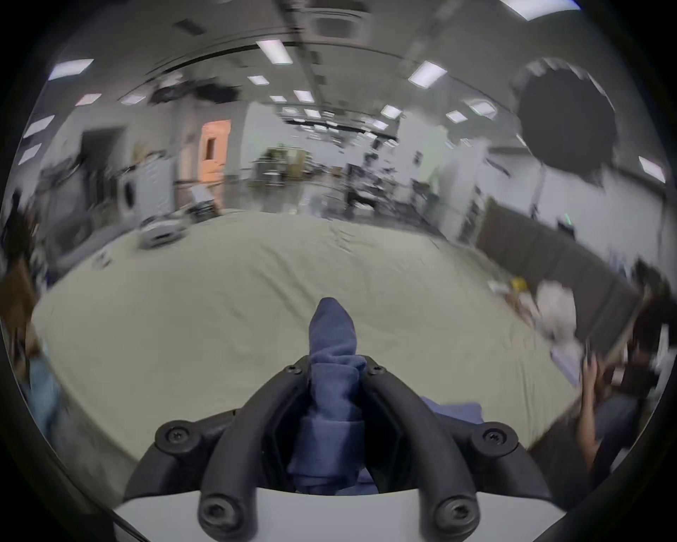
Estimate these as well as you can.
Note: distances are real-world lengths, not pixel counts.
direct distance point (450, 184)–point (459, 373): 3.70 m
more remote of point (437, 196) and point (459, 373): point (437, 196)
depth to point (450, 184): 3.03 m
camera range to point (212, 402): 0.21 m
